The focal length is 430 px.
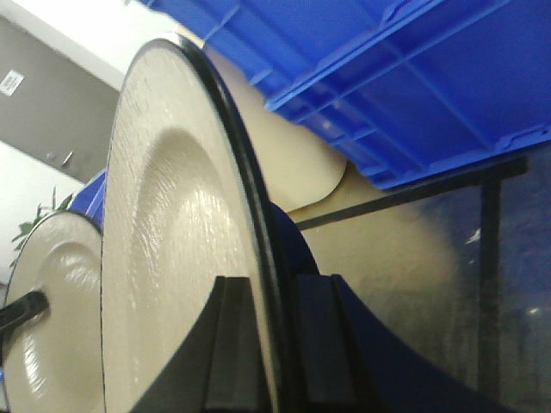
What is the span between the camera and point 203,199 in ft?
0.589

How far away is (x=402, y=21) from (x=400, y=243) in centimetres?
20.6

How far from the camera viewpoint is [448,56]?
30.8 cm

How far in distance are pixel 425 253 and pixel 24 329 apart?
0.386m

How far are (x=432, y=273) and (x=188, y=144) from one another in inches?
10.52

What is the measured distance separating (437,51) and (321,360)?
0.924ft

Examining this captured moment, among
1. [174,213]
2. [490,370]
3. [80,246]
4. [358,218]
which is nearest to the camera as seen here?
[174,213]

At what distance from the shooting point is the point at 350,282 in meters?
0.429

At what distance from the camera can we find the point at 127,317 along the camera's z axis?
230mm

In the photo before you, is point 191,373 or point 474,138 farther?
point 474,138

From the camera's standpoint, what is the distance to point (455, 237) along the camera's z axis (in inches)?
14.25

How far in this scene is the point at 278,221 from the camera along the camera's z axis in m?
0.194

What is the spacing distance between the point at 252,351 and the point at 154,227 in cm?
14.9

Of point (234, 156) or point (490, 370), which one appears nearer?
point (234, 156)

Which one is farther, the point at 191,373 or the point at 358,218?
the point at 358,218

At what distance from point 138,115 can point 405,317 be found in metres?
0.273

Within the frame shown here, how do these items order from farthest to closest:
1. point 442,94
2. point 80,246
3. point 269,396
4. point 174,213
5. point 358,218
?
point 358,218, point 80,246, point 442,94, point 174,213, point 269,396

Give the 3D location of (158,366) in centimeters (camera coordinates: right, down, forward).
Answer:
(-5.7, 8.6, 21.1)

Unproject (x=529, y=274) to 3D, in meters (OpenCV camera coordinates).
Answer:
(0.175, 0.058, 0.297)

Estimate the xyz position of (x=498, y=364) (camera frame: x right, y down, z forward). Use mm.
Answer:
(146, 114, 283)

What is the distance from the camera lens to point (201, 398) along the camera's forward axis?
0.234ft

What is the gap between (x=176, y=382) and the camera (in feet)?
0.248

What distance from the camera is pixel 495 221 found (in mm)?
340
